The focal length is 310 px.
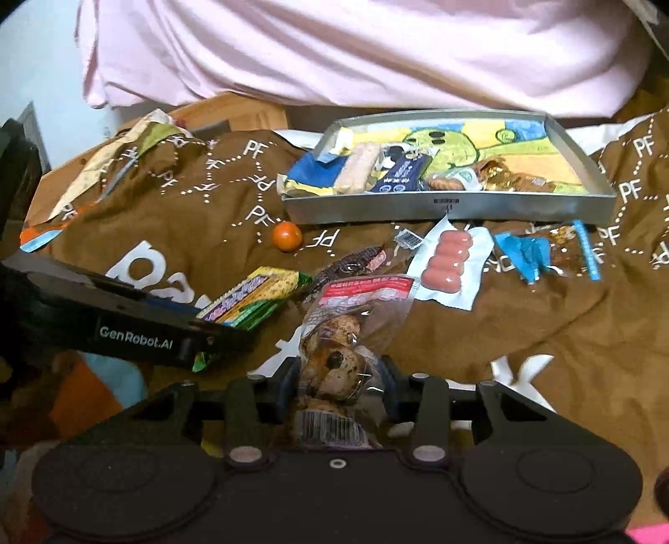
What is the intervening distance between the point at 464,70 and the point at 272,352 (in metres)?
0.458

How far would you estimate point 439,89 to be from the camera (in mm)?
388

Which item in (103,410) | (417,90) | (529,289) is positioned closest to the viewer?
(103,410)

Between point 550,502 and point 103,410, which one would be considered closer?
point 550,502

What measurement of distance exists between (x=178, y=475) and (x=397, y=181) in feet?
1.015

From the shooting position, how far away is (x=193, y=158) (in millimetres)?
425

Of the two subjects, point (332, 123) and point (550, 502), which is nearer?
point (550, 502)

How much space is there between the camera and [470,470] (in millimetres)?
48

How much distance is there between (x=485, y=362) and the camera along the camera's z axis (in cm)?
18.0

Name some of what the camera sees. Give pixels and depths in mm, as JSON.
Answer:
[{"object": "tray", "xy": [452, 209], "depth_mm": 272}, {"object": "yellow packet", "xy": [251, 297], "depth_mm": 218}]

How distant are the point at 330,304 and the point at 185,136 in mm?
446

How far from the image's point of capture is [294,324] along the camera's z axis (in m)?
0.233

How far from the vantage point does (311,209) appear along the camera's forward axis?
1.033ft

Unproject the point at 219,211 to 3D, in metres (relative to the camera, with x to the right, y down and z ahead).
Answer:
(-0.144, -0.094, 0.352)

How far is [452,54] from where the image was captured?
1.145 feet

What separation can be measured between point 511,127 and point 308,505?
0.515 metres

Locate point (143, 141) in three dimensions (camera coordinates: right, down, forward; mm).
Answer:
(-312, -236, 388)

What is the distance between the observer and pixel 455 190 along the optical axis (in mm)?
257
